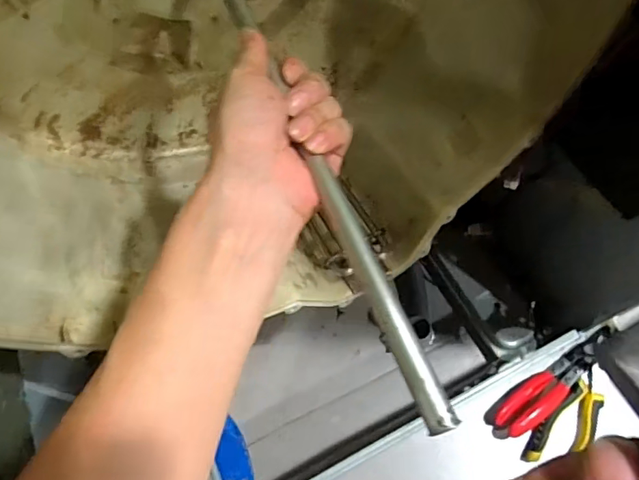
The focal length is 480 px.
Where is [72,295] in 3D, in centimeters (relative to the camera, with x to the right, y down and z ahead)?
(-19.1, 4.2, 36.7)

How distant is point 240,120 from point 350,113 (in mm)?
352

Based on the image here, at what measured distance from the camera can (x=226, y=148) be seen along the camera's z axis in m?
0.237

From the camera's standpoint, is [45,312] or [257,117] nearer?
[257,117]

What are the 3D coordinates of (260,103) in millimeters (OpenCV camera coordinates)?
(-31, -71, 245)

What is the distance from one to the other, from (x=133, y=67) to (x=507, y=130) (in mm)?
355

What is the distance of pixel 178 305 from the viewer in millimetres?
228

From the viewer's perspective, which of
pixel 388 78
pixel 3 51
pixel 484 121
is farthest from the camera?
pixel 388 78

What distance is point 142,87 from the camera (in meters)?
0.459

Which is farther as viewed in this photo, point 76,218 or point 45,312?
point 76,218

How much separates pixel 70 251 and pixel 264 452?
0.370 metres

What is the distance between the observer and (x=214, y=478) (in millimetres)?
588

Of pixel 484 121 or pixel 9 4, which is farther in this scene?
pixel 484 121

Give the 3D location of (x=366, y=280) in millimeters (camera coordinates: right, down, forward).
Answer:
(23, 19, 237)

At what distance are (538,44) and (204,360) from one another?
0.379 m

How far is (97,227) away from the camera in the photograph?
0.427 m

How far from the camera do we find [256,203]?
0.239 m

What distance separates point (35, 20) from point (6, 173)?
0.127 meters

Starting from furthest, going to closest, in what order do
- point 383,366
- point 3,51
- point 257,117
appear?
point 383,366
point 3,51
point 257,117

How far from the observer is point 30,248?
365 millimetres

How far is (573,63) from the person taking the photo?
38.7cm

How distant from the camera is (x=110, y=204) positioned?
45.7 centimetres

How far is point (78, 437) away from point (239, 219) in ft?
0.390
